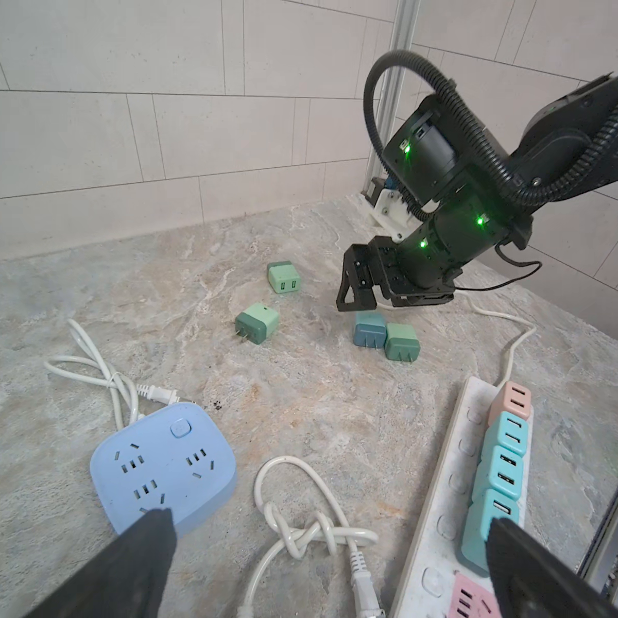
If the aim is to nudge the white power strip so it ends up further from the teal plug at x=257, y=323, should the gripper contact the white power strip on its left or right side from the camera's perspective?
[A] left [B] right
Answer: A
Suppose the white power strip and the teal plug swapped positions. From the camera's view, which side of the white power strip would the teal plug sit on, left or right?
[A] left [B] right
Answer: B
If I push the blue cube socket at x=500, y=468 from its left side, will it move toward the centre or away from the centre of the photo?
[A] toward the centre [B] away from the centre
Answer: B
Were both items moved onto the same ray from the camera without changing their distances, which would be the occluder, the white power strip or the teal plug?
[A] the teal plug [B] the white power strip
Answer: B
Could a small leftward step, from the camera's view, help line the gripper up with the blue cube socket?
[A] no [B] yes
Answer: A
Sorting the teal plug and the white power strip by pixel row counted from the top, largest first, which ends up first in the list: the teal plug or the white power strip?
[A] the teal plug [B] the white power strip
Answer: B
